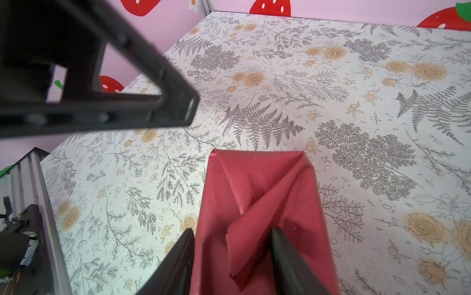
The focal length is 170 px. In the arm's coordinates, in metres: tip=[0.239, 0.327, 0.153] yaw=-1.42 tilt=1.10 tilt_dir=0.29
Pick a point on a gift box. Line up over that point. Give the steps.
Gift box: at (260, 192)
Going straight down, the gripper lands at: (231, 237)
Gap right in the picture ~ 0.019 m
Gap up in the picture ~ 0.024 m
Picture right, in the arm's axes = (cos(yaw), sin(yaw)) = (cos(-1.42), sin(-1.42)) = (0.150, -0.989)
Picture up, in the arm's axes = (-sin(yaw), cos(yaw)) = (0.989, 0.150)
Move = gap right * picture right + gap up * picture up = 0.019 * (0.150, -0.989) + 0.024 * (0.989, 0.150) = (0.027, -0.015) m
Target = tip + move = (0.239, 0.327) + (0.027, -0.015) = (0.266, 0.312) m
Length of the move = sqrt(0.027**2 + (-0.015)**2) = 0.031 m
Already lined up (within 0.02 m)? 0.031 >= 0.02, so no
